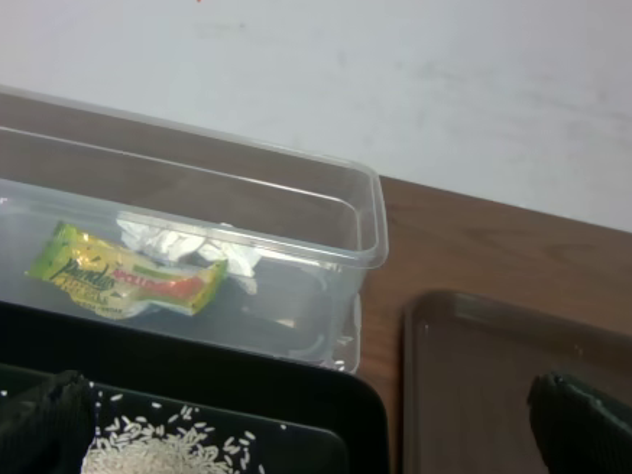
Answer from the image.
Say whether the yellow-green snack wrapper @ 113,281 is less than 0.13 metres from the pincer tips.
Nope
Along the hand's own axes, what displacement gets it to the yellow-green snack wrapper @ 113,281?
0.119 metres to the left, 0.080 metres down, 0.169 metres forward
